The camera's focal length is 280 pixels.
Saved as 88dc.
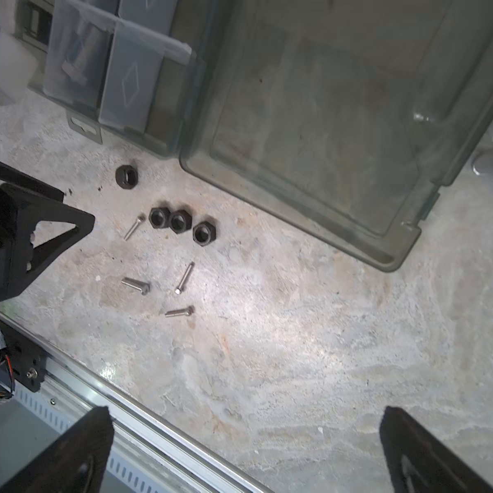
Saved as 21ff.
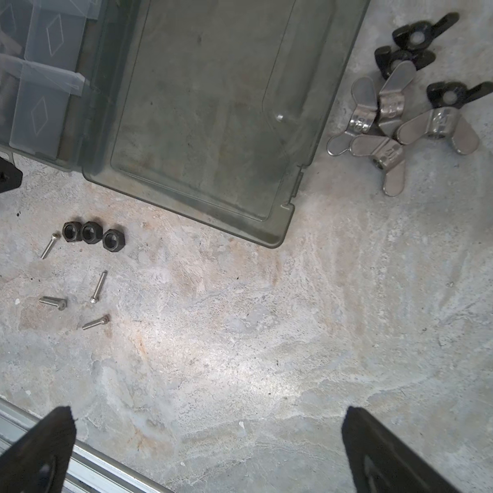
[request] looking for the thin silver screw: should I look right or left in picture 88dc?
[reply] left
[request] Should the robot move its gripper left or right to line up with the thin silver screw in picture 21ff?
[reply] left
